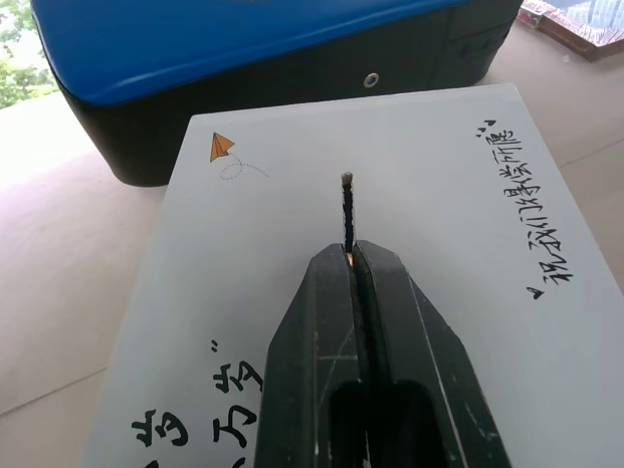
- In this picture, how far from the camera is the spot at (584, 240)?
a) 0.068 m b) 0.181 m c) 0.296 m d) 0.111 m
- d
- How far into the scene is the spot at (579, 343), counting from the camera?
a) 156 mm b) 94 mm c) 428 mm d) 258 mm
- b
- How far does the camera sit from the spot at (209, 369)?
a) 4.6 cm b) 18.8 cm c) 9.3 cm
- c
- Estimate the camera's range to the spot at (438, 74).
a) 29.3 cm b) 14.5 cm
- a
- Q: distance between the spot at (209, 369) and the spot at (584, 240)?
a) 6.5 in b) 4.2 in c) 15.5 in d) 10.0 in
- b
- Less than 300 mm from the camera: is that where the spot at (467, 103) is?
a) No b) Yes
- b
